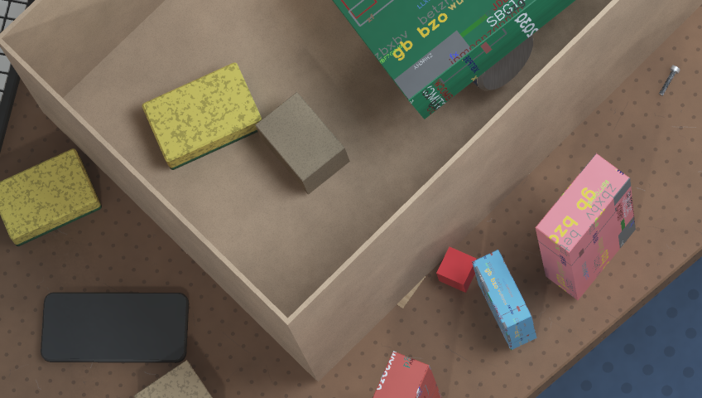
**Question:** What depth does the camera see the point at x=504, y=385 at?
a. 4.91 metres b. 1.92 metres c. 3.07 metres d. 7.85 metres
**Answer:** c

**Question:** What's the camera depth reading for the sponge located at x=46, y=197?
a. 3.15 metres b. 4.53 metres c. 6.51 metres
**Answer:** a

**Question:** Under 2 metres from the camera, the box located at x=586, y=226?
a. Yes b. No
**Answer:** b

